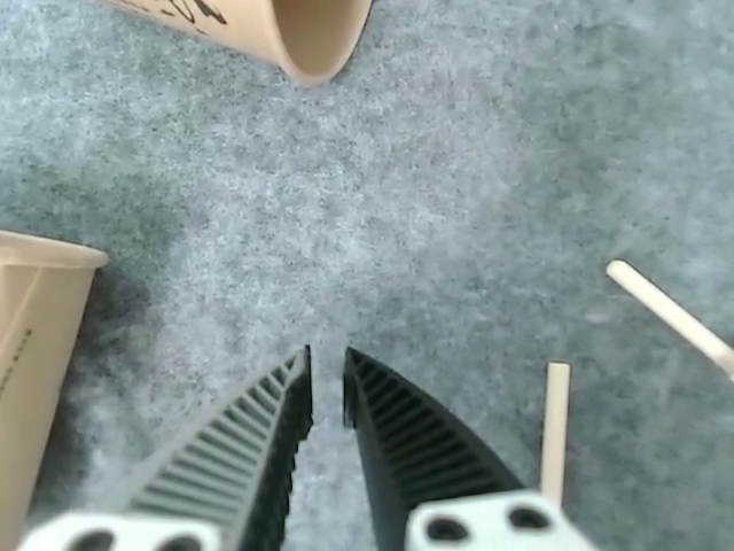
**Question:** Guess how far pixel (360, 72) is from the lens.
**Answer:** 0.162 meters

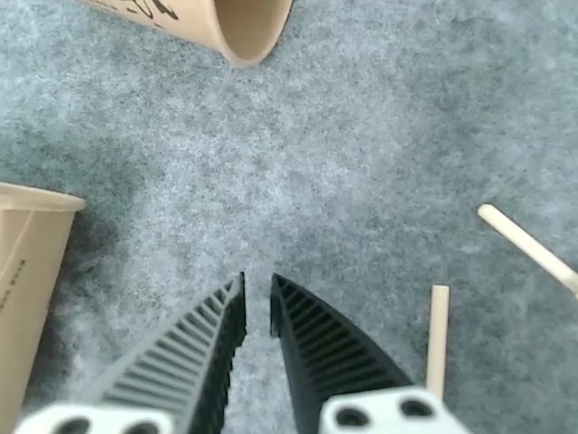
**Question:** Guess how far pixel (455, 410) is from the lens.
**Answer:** 0.143 meters

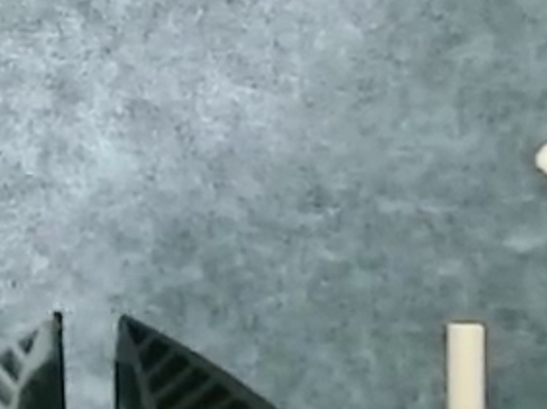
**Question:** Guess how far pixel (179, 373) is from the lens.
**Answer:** 0.111 meters

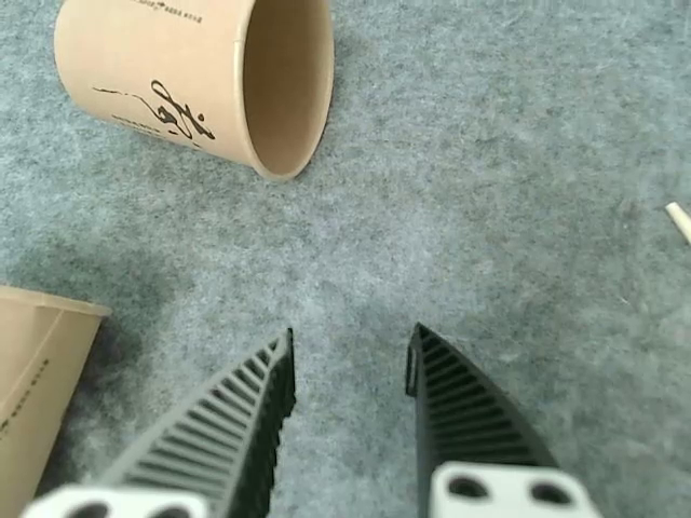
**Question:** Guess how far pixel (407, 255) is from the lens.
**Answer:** 0.186 meters

